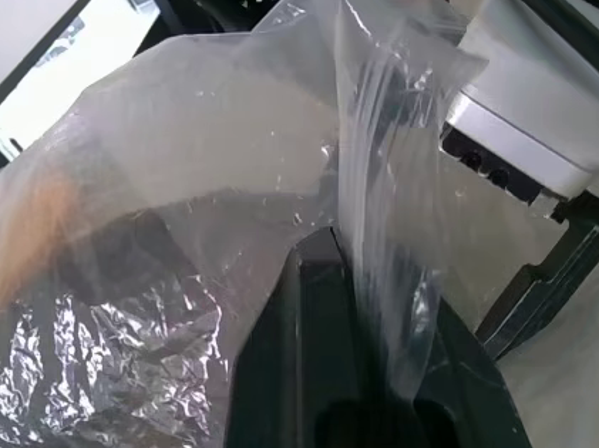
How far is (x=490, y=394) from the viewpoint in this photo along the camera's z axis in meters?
0.065

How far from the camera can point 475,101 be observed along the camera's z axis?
0.431 ft

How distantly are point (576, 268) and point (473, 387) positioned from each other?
0.390 ft

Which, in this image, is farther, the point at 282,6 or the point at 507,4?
the point at 282,6

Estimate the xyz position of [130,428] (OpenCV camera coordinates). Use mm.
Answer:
(-40, 48, 131)

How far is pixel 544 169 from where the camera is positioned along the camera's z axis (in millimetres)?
132

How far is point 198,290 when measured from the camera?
140 millimetres

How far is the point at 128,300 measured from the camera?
13.9 centimetres

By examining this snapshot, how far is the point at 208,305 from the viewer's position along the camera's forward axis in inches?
5.39

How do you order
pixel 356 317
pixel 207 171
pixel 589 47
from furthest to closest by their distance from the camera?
pixel 207 171
pixel 589 47
pixel 356 317

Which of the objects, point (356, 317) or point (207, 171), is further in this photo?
point (207, 171)

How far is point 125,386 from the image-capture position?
132 millimetres

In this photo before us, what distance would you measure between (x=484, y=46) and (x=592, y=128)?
0.030m

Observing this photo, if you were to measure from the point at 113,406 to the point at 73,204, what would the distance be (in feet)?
0.201

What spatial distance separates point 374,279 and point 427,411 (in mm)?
18

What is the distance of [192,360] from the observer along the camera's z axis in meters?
0.132

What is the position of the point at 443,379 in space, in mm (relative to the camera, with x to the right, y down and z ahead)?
(17, 18, 65)

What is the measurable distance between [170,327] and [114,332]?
1.4 centimetres

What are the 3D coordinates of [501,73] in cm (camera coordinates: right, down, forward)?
(4.5, -3.4, 12.6)

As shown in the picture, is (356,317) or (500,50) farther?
(500,50)

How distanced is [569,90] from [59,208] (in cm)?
13.8

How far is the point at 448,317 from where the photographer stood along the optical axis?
73 millimetres

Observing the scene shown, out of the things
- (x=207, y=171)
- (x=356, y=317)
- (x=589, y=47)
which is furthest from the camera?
(x=207, y=171)
